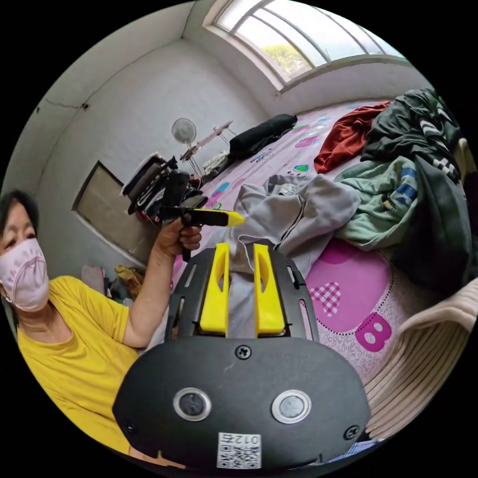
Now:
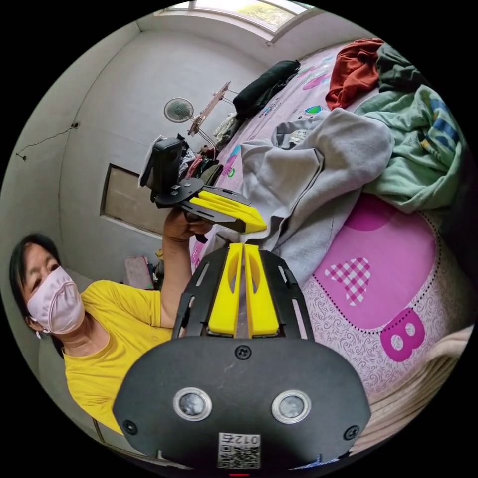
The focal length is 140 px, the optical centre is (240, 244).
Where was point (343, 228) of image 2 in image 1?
[318, 261]
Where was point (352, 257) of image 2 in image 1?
[326, 282]
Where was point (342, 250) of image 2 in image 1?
[318, 277]
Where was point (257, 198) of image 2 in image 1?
[246, 233]
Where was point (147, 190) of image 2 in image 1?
[126, 200]
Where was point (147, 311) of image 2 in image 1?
[111, 322]
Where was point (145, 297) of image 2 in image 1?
[112, 306]
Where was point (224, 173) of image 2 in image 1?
[208, 205]
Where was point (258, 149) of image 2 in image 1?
[256, 194]
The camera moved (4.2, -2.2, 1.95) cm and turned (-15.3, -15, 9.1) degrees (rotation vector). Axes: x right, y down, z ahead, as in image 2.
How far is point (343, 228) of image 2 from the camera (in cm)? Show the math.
In image 1: (318, 261)
Lens distortion: too large to triangulate
Depth by eye ≈ 11.5 cm
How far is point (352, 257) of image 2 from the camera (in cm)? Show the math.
In image 1: (326, 282)
Lens distortion: too large to triangulate
Depth by eye ≈ 10.0 cm
